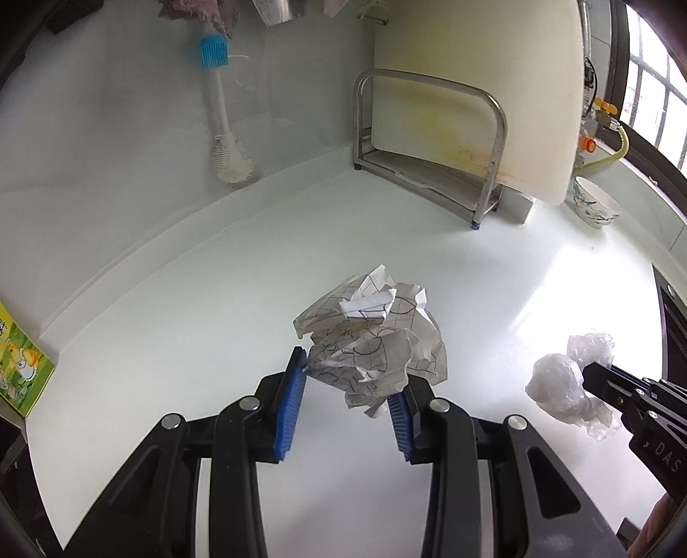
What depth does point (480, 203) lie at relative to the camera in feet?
0.895

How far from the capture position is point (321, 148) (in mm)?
346

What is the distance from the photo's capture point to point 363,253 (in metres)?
0.269

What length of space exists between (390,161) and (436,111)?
0.120 meters

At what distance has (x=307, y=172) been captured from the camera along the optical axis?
1.149 ft

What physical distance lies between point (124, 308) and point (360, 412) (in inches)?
10.85

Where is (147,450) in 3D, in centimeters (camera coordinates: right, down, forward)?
(-5.6, 4.8, 4.8)

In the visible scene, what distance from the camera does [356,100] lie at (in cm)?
31.3

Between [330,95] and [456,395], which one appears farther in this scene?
[330,95]

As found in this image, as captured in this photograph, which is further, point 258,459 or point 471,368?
point 471,368

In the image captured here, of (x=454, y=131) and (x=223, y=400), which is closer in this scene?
(x=223, y=400)

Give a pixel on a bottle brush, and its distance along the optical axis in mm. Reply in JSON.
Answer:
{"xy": [221, 118], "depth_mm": 227}

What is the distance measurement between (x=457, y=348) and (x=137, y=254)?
342mm

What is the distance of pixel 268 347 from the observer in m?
0.202

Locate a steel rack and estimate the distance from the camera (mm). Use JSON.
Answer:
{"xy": [427, 144], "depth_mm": 291}

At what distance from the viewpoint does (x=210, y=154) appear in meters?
0.247

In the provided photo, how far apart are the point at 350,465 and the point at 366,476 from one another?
1.4 centimetres

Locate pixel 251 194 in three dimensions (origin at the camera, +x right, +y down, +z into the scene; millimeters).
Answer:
(-116, -107, 310)

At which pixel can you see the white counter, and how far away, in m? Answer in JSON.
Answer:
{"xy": [180, 344], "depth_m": 0.201}

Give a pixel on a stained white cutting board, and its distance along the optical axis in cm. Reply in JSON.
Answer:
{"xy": [476, 80], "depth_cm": 19.5}

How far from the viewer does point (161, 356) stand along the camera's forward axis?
0.192 metres
